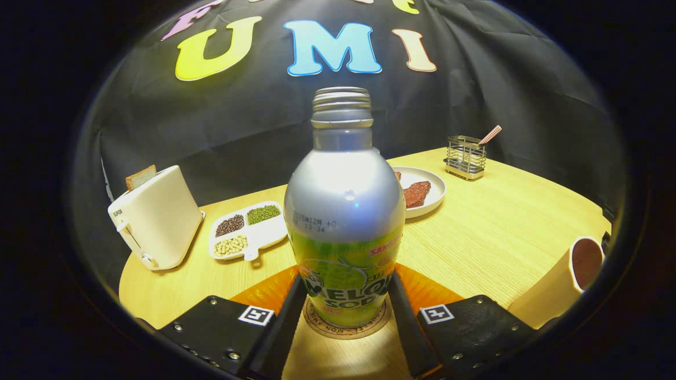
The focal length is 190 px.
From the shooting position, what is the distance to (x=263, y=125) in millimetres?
469

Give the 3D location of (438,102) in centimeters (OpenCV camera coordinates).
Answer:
(42.7, -43.9, 64.7)

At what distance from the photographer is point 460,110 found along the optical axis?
67.7 cm

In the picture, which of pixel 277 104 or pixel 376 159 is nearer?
pixel 376 159

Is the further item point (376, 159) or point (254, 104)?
point (254, 104)

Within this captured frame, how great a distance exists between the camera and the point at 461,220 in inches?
9.51

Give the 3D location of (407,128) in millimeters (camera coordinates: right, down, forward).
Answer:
(258, -267, 643)

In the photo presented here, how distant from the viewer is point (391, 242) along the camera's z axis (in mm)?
83

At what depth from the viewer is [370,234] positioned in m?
0.075

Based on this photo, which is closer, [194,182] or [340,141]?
[340,141]

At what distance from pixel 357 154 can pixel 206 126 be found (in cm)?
53.4

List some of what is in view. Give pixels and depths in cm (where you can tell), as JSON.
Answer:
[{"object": "toaster", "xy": [158, 219]}, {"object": "bottle", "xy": [345, 207], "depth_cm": 7.3}, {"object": "round coaster", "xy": [347, 325], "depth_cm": 11.7}, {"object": "wire caddy", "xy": [465, 156]}, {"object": "plate", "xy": [437, 186], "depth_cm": 31.9}, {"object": "table", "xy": [492, 231], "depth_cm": 20.1}]

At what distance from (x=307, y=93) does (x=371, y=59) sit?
0.923ft

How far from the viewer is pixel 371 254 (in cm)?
8.0

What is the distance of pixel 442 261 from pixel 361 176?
0.601 feet

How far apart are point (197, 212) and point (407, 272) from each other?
41.6 centimetres

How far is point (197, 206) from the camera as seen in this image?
337 mm

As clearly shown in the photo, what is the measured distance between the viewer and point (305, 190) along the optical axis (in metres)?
0.079
